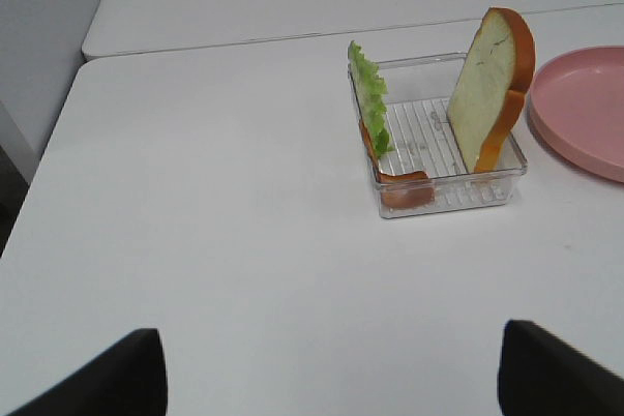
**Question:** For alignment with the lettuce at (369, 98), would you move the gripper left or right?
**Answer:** Right

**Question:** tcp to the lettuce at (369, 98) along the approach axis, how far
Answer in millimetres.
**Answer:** Approx. 388 millimetres

